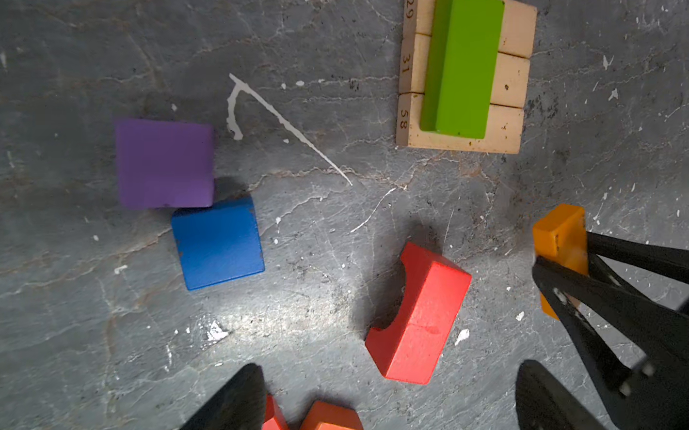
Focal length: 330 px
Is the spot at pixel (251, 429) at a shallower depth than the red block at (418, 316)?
Yes.
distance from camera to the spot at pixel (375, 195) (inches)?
6.8 in.
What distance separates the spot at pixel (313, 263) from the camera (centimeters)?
17.2 cm.
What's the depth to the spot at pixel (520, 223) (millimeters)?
209 mm.
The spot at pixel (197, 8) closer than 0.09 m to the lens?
No.
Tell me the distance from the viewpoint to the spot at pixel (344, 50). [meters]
0.152 m.
